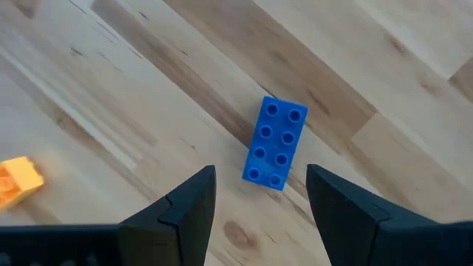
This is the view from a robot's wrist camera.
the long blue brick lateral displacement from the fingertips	right 13 millimeters
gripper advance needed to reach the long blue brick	62 millimeters
